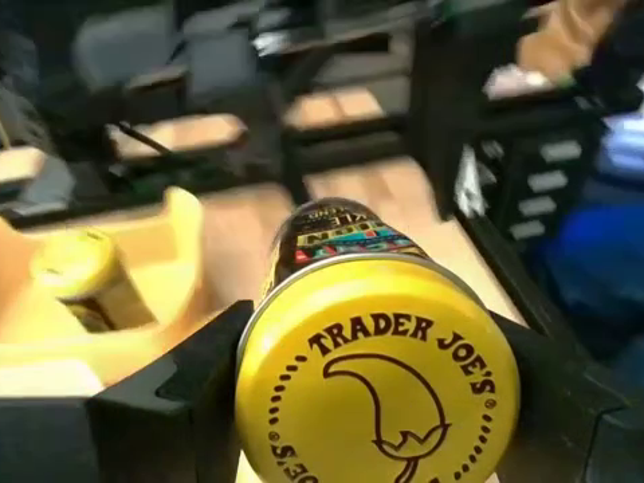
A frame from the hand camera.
Query: Please report the distance between the lens and the dark spice jar @ (376, 352). Measure in cm. Use a full sentence.
Result: The estimated depth of the dark spice jar @ (376, 352) from the camera is 6.8cm.
Query: Which is the more distant of point (59, 146) and point (588, 152)? Use a full sentence.
Result: For point (59, 146) versus point (588, 152), the deeper object is point (588, 152).
Query: Which is at a greater distance from the camera, point (557, 442) or point (517, 189)? Use a full sentence.
Result: Looking at point (557, 442) and point (517, 189), the one further back is point (517, 189).
